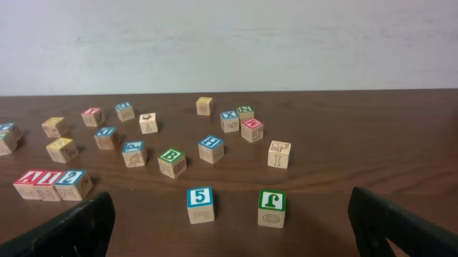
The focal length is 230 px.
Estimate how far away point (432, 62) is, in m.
0.559
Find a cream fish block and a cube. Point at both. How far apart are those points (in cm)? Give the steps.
Cream fish block: pixel (62, 150), depth ≈ 38.0 cm
Cube: pixel (74, 184), depth ≈ 30.4 cm
Difference across the image ≈ 7.9 cm
Depth difference = 38.0 − 30.4 = 7.6 cm
Straight-line distance = √(difference across the image² + depth difference²) = √(7.9² + 7.6²) = 11.0 cm
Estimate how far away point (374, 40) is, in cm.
54.2
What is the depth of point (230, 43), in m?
0.562
